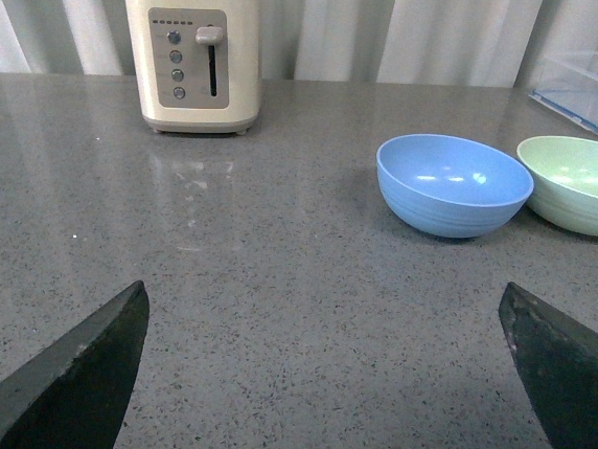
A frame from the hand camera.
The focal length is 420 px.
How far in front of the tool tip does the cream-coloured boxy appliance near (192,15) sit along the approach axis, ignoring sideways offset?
41.7 centimetres.
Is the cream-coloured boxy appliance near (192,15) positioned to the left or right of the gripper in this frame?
Left.
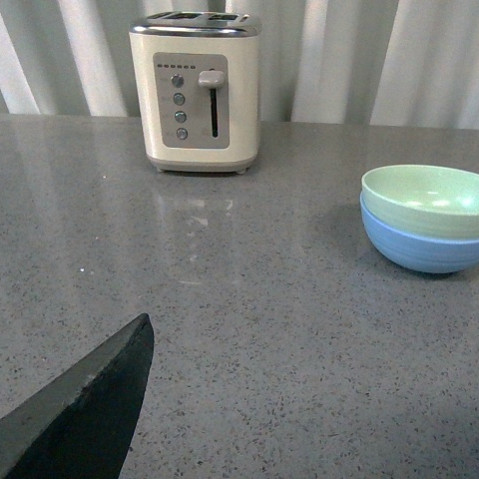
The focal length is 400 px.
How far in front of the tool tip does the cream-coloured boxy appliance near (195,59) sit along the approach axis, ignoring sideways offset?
41.8 centimetres.
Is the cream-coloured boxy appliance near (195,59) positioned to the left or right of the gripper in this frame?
Left.
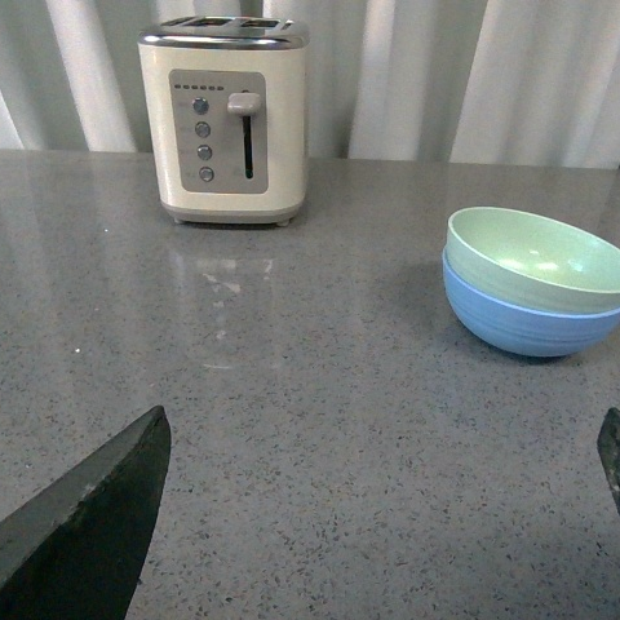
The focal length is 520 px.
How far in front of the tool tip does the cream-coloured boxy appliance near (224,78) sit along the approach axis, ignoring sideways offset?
41.8 centimetres.
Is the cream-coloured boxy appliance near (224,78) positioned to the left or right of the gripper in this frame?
Left.
